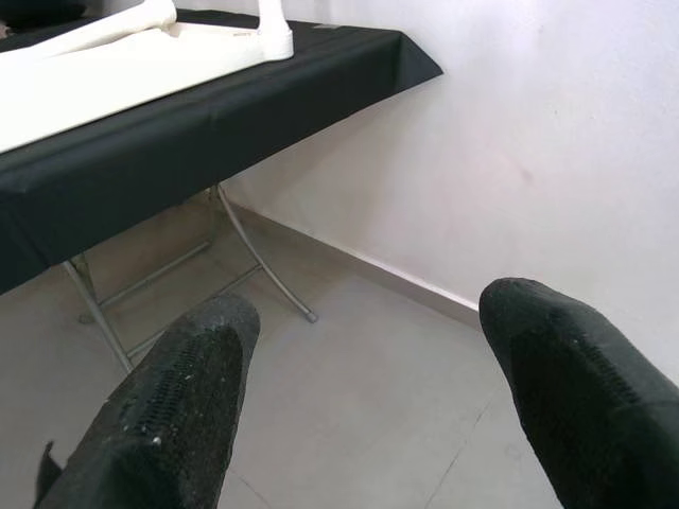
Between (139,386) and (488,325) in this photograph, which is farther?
(488,325)

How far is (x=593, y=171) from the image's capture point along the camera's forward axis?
765 millimetres

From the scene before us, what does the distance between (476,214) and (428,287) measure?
0.300m

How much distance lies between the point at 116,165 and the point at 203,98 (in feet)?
0.458

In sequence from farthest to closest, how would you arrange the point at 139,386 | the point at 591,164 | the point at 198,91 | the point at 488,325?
1. the point at 591,164
2. the point at 198,91
3. the point at 488,325
4. the point at 139,386

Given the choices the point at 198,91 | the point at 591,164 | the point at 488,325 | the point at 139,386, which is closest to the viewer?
the point at 139,386

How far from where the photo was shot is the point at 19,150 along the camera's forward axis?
0.443 m

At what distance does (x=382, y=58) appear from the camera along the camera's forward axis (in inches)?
29.19

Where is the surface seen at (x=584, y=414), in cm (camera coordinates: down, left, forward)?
(2.4, -3.7, 6.5)

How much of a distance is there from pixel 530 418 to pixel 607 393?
0.021 meters

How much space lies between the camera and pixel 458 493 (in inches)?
34.23

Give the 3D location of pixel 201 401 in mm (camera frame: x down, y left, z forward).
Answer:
(24, 23, 69)

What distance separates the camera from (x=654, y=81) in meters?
0.646

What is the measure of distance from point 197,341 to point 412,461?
95.7cm

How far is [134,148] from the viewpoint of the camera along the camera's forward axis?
496 millimetres

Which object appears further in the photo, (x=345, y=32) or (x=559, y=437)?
(x=345, y=32)

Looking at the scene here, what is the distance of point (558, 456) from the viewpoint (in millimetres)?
71

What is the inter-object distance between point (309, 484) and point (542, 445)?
3.015 feet

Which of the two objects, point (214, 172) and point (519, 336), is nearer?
point (519, 336)

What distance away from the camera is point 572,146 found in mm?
772

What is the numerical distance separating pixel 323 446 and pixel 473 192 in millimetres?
649

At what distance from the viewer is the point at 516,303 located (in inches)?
3.42

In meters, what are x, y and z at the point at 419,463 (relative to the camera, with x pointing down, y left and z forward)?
(0.444, -0.162, 0.911)
